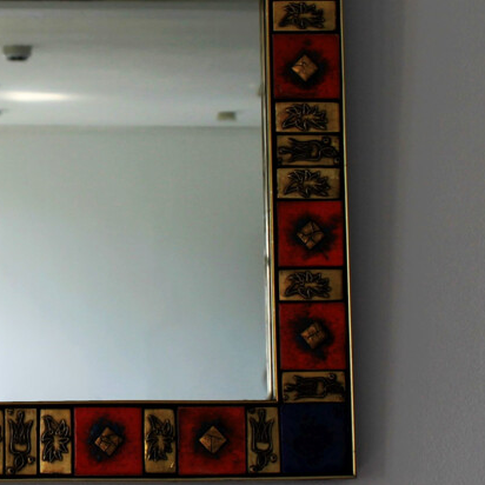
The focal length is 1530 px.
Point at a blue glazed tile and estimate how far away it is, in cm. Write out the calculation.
Position in the image: (314, 439)
Edge pixels: (280, 412), (351, 467)
Span in pixels = √((351 - 280)² + (467 - 412)²) = 90 px
Physical span ≈ 8.1 cm
Distance from the camera = focal length · physical span / span in pixels = 1530 · 8.1 / 90 = 137.7 cm
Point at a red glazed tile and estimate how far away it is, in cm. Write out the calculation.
Position in the image: (107, 442)
Edge pixels: (98, 406), (118, 476)
Span in pixels = √((118 - 98)² + (476 - 406)²) = 73 px
Physical span ≈ 6.5 cm
Distance from the camera = focal length · physical span / span in pixels = 1530 · 6.5 / 73 = 136.2 cm
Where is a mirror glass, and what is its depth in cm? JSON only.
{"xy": [21, 160], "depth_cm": 141.4}
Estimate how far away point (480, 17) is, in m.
1.445
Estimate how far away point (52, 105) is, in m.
1.419
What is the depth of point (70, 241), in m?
1.405
